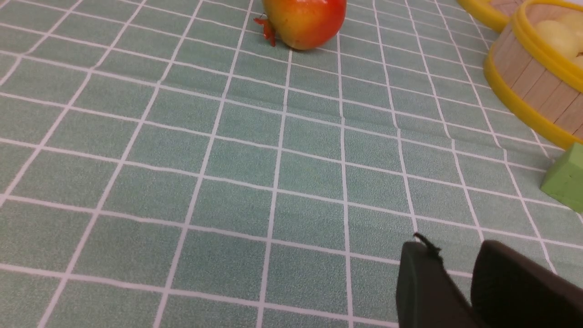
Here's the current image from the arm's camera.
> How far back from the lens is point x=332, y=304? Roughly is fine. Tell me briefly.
About 224 mm from the camera.
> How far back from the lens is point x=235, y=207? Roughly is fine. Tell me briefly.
About 251 mm from the camera.
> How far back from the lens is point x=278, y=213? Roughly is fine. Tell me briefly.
About 256 mm from the camera.
